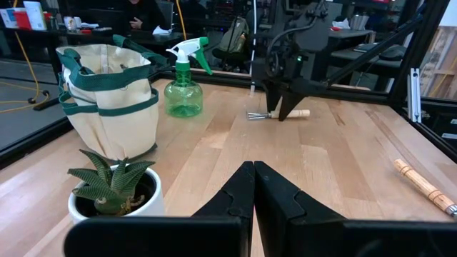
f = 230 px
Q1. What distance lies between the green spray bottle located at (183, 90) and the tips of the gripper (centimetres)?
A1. 41.7 cm

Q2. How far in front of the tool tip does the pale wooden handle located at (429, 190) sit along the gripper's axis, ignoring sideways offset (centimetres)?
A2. 19.3 cm

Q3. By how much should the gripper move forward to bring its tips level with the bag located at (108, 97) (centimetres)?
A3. 15.9 cm

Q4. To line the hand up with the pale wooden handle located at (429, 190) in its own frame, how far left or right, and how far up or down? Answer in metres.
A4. 0.284 m right, 0.143 m down

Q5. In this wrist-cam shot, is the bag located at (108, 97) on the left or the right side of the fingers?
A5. left

